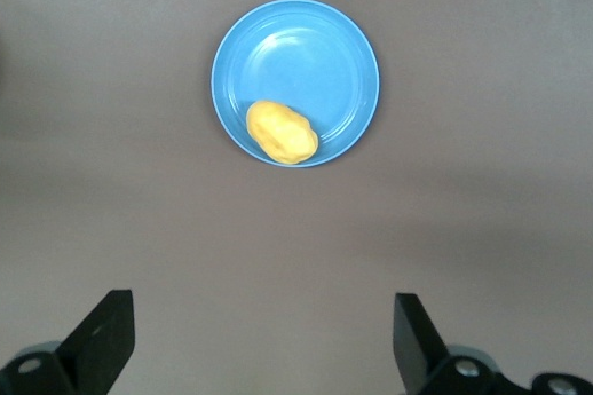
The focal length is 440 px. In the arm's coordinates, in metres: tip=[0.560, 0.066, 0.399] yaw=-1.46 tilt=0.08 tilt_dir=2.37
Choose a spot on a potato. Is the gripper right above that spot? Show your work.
Potato: at (285, 134)
Going straight down, the gripper lands at: (303, 143)
Offset right in the picture ≈ -0.020 m
Offset up in the picture ≈ 0.010 m
Picture right, in the arm's axes = (cos(yaw), sin(yaw)) = (cos(-1.46), sin(-1.46)) = (0.111, -0.994)
Picture up, in the arm's axes = (-sin(yaw), cos(yaw)) = (0.994, 0.111)
Move = offset right · picture right + offset up · picture up = -0.020 · (0.111, -0.994) + 0.010 · (0.994, 0.111) = (0.008, 0.021) m
Target = tip + move = (0.560, 0.066) + (0.008, 0.021) = (0.568, 0.087) m
Distance to move = √(0.008² + 0.021²) = 0.022 m
Lined up (within 0.02 m)? 0.022 ≥ 0.02, so no
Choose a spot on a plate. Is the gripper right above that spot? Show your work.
Plate: at (295, 53)
Going straight down, the gripper lands at: (303, 143)
Offset right in the picture ≈ -0.010 m
Offset up in the picture ≈ 0.102 m
Picture right, in the arm's axes = (cos(yaw), sin(yaw)) = (cos(-1.46), sin(-1.46)) = (0.111, -0.994)
Picture up, in the arm's axes = (-sin(yaw), cos(yaw)) = (0.994, 0.111)
Move = offset right · picture right + offset up · picture up = -0.010 · (0.111, -0.994) + 0.102 · (0.994, 0.111) = (0.100, 0.021) m
Target = tip + move = (0.560, 0.066) + (0.100, 0.021) = (0.660, 0.087) m
Distance to move = √(0.100² + 0.021²) = 0.102 m
Lined up (within 0.02 m)? 0.102 ≥ 0.02, so no
